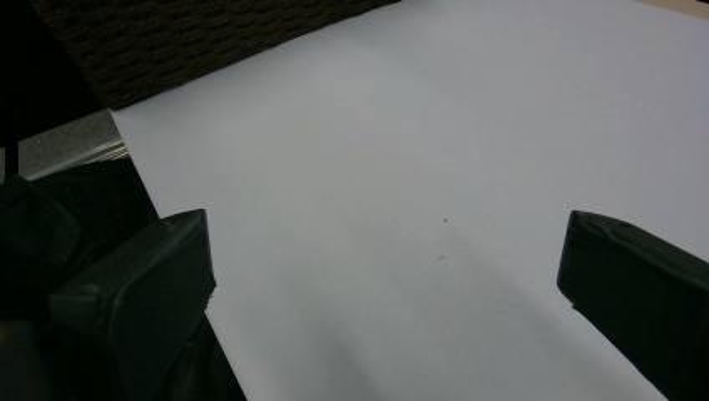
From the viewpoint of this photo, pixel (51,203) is 10.5 in away.
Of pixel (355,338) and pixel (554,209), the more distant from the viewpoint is pixel (554,209).
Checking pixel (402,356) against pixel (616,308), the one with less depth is pixel (616,308).
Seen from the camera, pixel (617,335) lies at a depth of 3.0 in.
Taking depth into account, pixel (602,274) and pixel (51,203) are 13.2 in apart.
